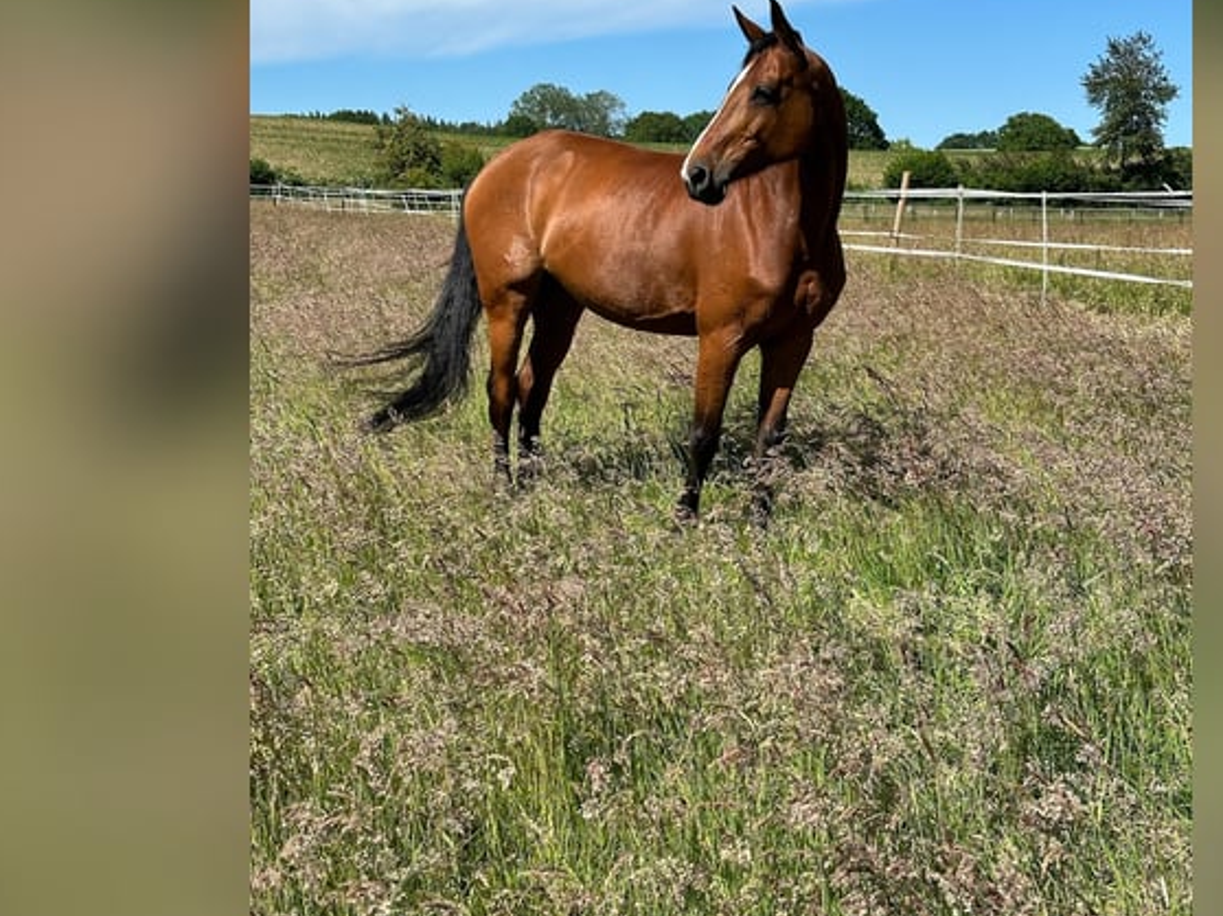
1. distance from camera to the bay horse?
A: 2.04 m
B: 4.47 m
B
